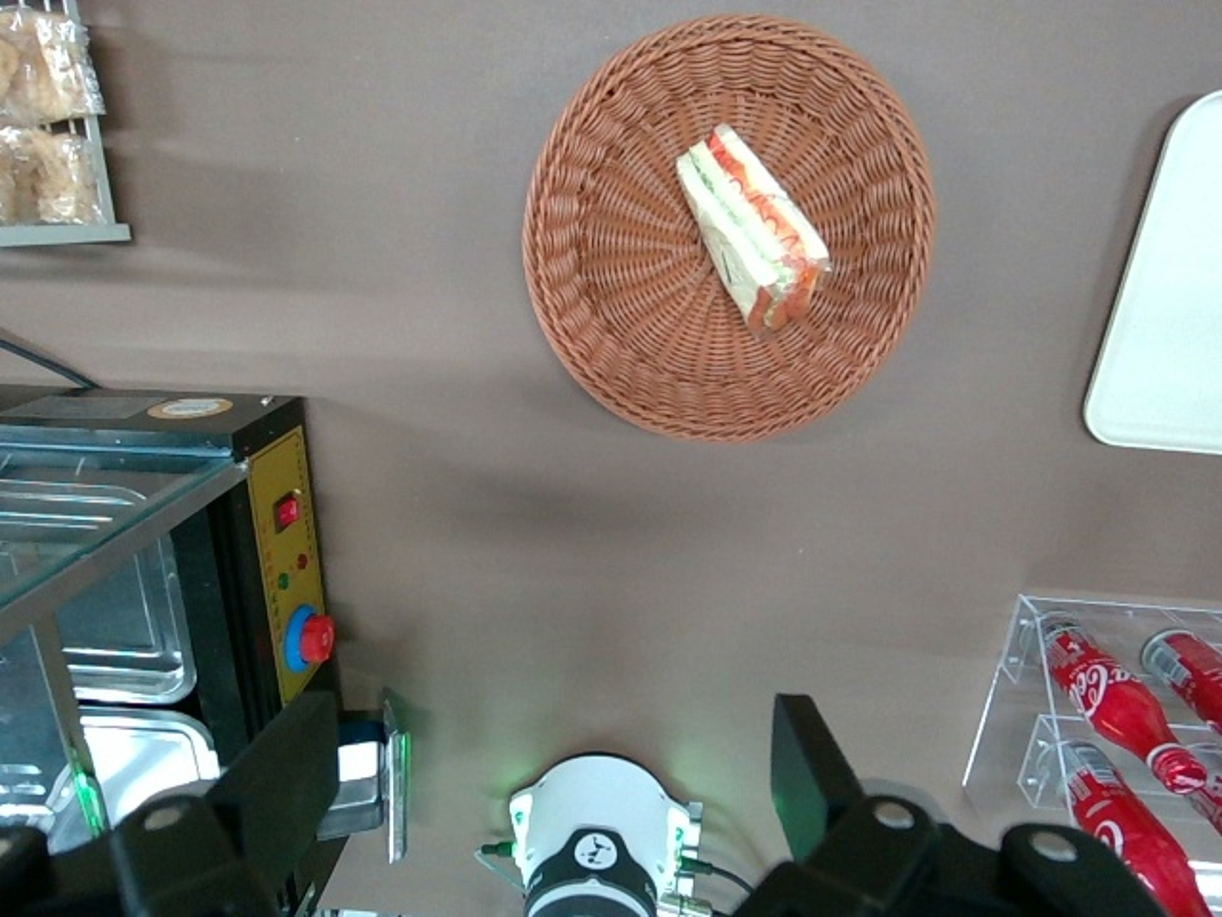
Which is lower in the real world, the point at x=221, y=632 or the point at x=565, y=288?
The point at x=565, y=288 is lower.
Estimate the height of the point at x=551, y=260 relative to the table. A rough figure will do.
It's 4 cm up.
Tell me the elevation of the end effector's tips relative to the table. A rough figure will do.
The tips are 47 cm up.
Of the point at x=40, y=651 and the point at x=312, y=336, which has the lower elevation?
The point at x=312, y=336 is lower.
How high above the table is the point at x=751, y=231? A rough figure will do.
Its height is 10 cm.
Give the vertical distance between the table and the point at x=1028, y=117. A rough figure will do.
Its height is 0 cm.
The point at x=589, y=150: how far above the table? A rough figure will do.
Its height is 3 cm.
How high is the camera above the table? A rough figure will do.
The camera is at 61 cm.
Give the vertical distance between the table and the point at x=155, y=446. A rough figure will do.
Its height is 13 cm.
